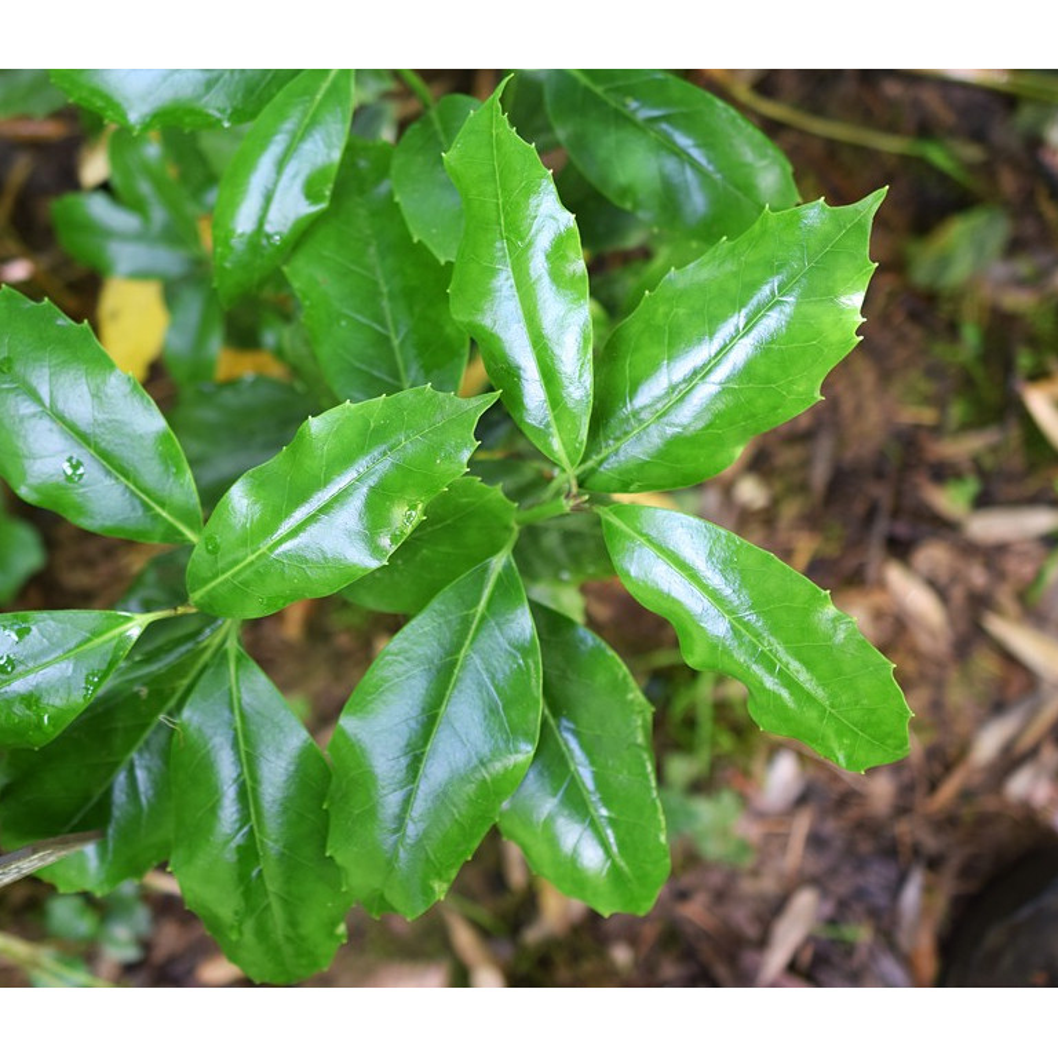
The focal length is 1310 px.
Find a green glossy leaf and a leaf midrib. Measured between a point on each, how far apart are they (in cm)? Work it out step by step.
Green glossy leaf: pixel (524, 283), depth ≈ 28.8 cm
Leaf midrib: pixel (521, 295), depth ≈ 28.9 cm
Gap in the image plane ≈ 0.3 cm
Depth gap = 28.9 - 28.8 = 0.1 cm
Straight-line distance = √(gap in the image plane² + depth gap²) = √(0.3² + 0.1²) = 0.3 cm
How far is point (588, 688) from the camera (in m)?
0.321
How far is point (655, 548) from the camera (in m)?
0.291
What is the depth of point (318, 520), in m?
0.283
